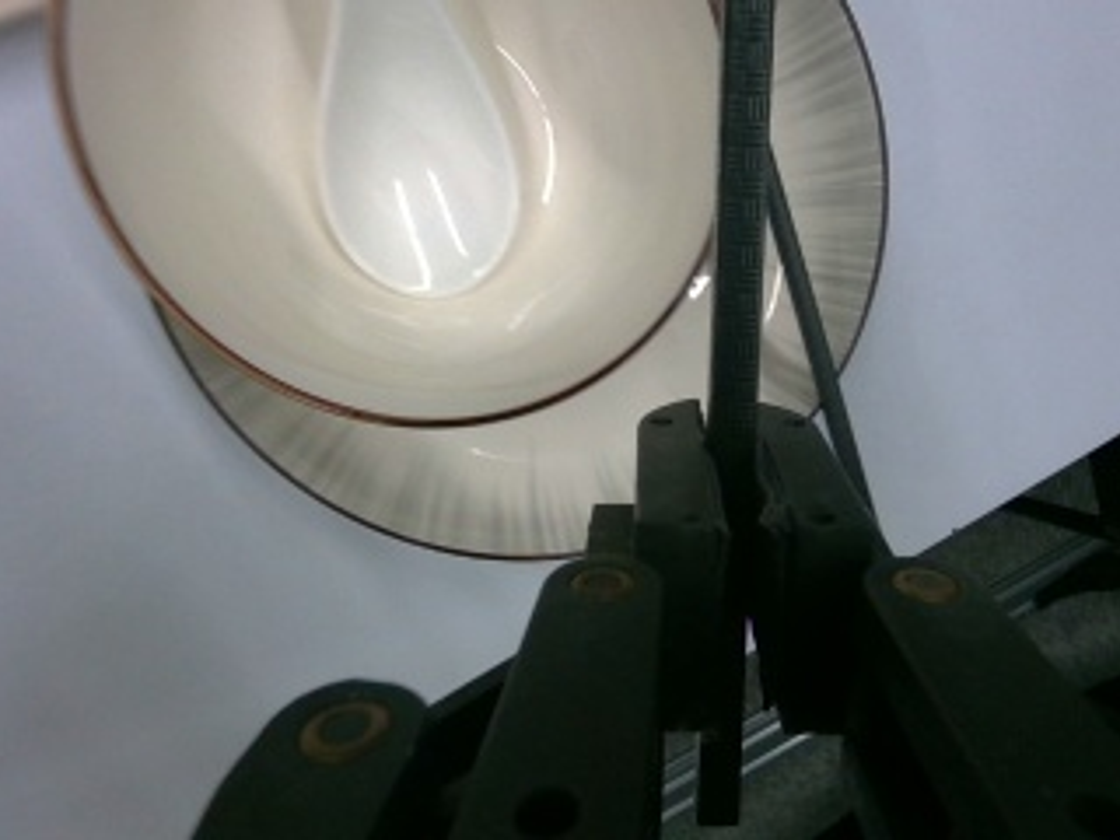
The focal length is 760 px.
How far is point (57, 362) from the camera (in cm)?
18.9
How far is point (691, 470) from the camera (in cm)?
8.6
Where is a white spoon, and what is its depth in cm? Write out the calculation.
Location: (418, 169)
Edge pixels: (320, 148), (512, 148)
Span in pixels = 512 - 320 = 192 px
Physical span ~ 4.2 cm
Distance from the camera = focal length * physical span / span in pixels = 760 * 4.2 / 192 = 16.6 cm
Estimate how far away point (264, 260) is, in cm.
16.1
